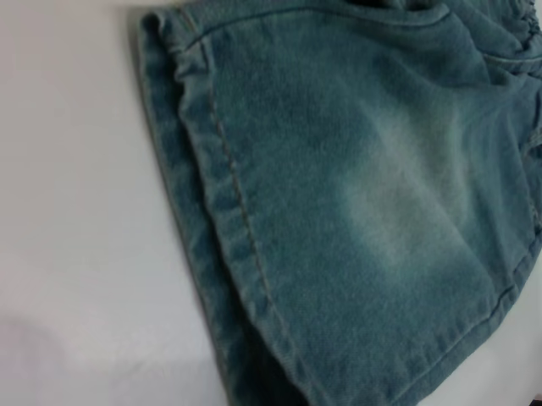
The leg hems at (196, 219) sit 15 centimetres from the camera.
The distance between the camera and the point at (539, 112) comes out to 46 centimetres.
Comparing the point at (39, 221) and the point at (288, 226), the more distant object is the point at (288, 226).
